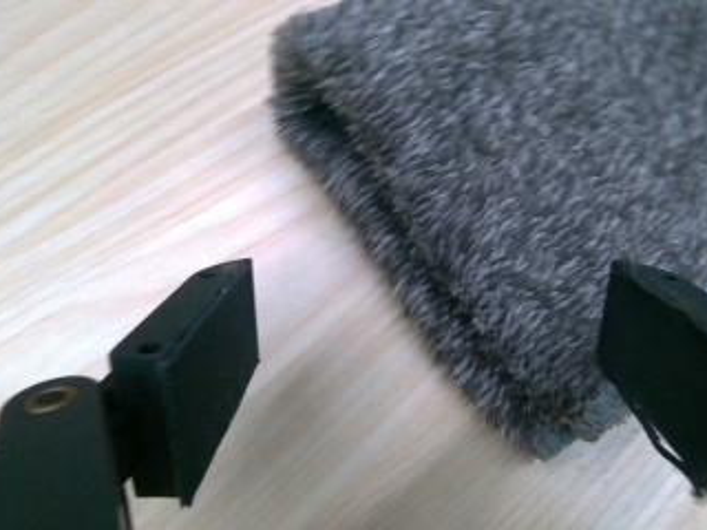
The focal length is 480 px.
**Question:** Tell me which of the spot at pixel [215, 34] and the towel at [535, 175] is more distant from the lens.
**Answer:** The spot at pixel [215, 34]

**Question:** the depth at the spot at pixel [208, 191]?
**Answer:** Around 0.139 m

**Question:** Please tell me the depth of the spot at pixel [188, 380] as seen from the camera.
**Answer:** Around 0.069 m

**Question:** If I'm looking through this camera, how far away is the spot at pixel [51, 160]?
**Answer:** Around 0.143 m

**Question:** Say the depth of the spot at pixel [140, 113].
**Answer:** Around 0.150 m

